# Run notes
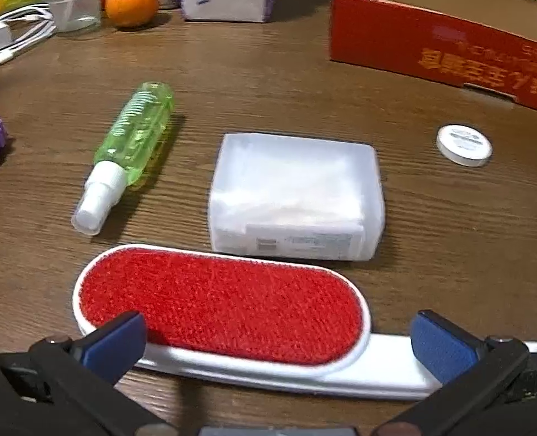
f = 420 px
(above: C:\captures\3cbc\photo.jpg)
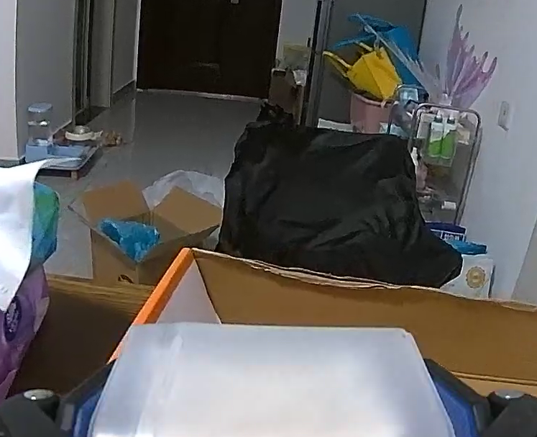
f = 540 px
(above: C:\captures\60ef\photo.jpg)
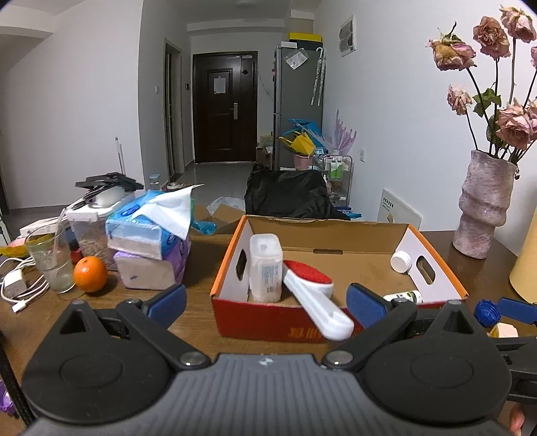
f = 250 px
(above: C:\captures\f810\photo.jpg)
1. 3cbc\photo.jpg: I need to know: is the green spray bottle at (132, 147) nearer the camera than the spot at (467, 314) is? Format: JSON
{"estimate": false}
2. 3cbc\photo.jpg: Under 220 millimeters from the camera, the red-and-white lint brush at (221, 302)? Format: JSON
{"estimate": true}
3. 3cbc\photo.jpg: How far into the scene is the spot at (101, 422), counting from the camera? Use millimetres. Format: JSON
{"estimate_mm": 63}
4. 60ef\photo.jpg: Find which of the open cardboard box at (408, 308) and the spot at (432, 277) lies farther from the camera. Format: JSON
{"estimate": "spot at (432, 277)"}
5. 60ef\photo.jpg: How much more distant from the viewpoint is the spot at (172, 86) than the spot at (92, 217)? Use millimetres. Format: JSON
{"estimate_mm": 2787}
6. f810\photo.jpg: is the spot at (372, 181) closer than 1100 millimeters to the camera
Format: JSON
{"estimate": false}
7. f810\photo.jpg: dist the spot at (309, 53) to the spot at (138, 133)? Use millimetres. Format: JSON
{"estimate_mm": 2034}
